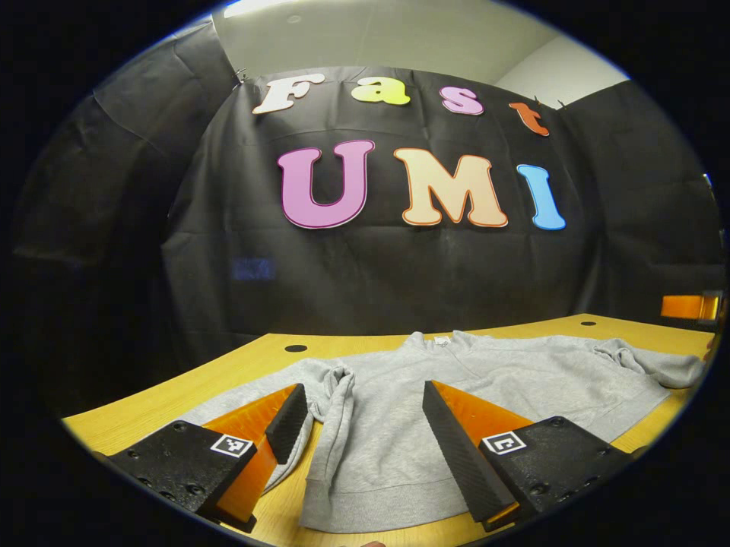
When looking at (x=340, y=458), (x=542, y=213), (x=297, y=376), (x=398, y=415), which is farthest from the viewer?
(x=542, y=213)

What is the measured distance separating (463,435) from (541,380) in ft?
0.864

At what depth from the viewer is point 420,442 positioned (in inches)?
6.78

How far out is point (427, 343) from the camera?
0.484m

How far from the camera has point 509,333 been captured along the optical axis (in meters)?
0.555

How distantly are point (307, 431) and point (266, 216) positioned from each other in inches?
25.21

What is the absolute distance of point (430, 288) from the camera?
2.139ft

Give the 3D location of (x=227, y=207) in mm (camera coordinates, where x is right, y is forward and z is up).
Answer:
(-436, 662, 243)

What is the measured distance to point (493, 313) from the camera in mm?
640

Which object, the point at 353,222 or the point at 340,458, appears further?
the point at 353,222

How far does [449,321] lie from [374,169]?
1.790 feet

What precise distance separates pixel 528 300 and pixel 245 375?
0.762 m

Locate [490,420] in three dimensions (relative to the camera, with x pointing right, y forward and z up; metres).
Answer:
(0.055, 0.078, -0.073)

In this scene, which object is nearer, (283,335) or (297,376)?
(297,376)

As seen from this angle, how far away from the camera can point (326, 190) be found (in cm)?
65.8

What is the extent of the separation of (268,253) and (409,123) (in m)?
0.665

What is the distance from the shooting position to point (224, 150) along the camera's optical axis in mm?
666

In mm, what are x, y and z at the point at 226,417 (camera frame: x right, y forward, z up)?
(-65, 81, -76)

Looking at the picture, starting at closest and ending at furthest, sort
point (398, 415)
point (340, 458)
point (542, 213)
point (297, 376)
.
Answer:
point (340, 458) < point (398, 415) < point (297, 376) < point (542, 213)

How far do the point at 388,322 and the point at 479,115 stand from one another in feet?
3.022

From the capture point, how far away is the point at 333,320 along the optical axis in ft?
2.180

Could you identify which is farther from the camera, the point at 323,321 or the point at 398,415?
the point at 323,321

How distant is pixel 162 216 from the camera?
0.562 meters
